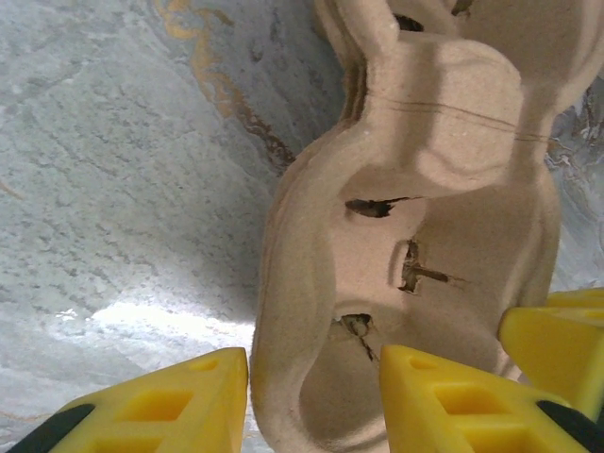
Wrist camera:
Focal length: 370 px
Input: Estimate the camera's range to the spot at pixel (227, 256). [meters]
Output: It's roughly 0.134 m from the lens.
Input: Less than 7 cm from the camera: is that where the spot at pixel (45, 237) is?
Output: No.
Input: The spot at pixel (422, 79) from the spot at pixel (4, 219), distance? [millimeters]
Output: They're about 117 mm apart.
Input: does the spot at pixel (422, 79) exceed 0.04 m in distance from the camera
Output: Yes.
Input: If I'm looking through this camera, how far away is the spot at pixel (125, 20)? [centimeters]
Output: Close to 10.3 cm.
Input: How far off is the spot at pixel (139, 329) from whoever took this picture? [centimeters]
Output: 12.5 cm, roughly.
